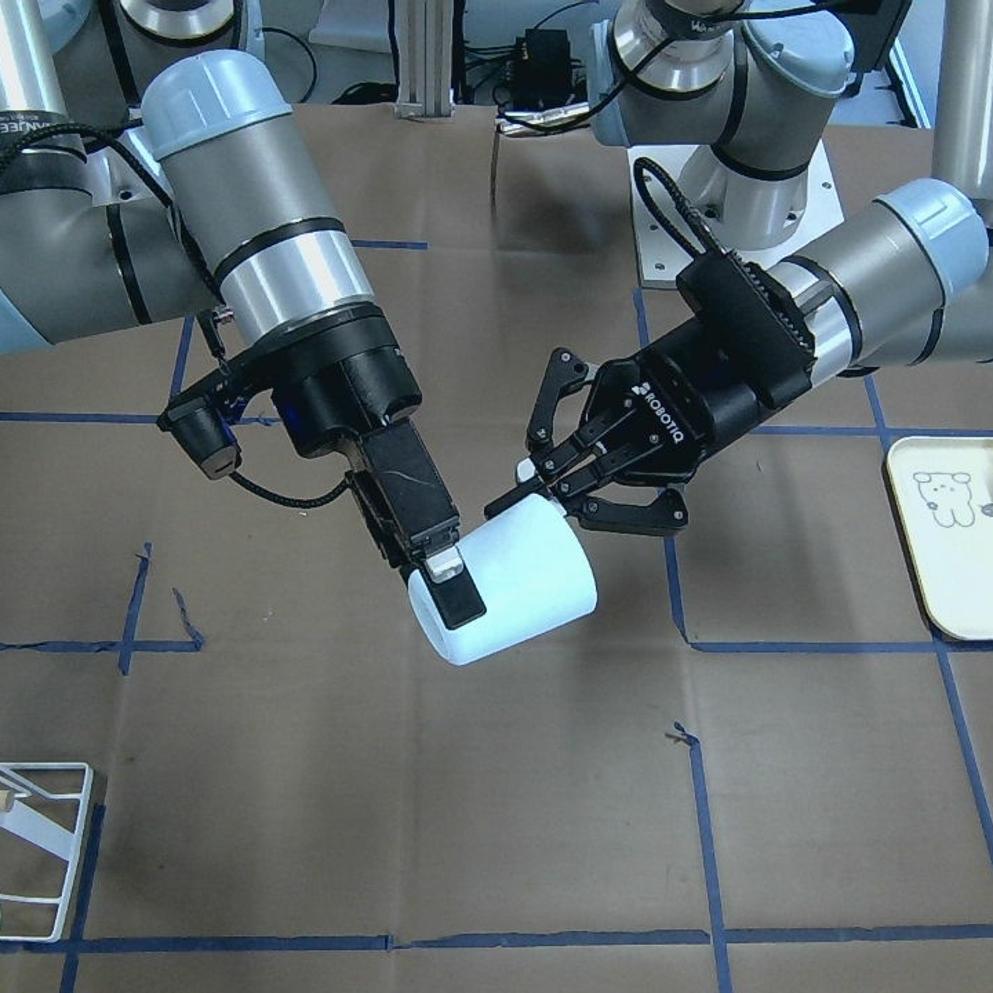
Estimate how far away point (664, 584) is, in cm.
89.6
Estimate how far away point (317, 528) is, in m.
0.91
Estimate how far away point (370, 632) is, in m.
0.86
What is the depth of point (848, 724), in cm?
83.6
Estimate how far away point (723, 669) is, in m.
0.86
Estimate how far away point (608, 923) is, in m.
0.74
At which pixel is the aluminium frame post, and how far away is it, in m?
(425, 28), 1.093 m
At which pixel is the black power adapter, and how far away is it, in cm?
(548, 72), 221.8 cm
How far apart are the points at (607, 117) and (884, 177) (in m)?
0.45
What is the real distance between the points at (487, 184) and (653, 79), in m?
0.29
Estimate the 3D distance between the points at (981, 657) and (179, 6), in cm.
94.4
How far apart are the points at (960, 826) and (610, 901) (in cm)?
30.2
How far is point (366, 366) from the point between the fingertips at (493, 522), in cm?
11.6
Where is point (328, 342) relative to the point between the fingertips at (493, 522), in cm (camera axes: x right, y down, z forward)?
-8.4, -9.3, -5.3
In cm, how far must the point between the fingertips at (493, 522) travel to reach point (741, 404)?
15.4
